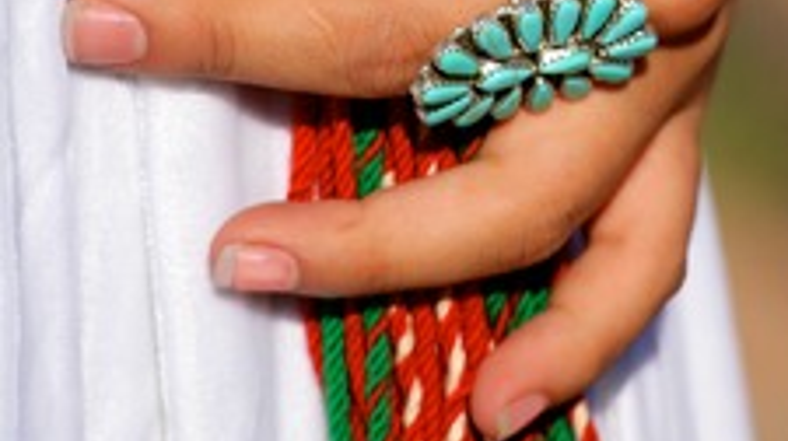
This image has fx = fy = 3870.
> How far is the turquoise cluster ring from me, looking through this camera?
23.0 in
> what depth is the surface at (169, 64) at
22.1 in
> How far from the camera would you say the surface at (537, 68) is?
23.0 in
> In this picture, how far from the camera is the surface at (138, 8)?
21.9 in
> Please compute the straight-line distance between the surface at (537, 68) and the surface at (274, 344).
2.3 in
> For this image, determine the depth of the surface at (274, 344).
23.1 in
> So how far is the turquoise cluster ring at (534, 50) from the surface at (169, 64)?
2.2 in
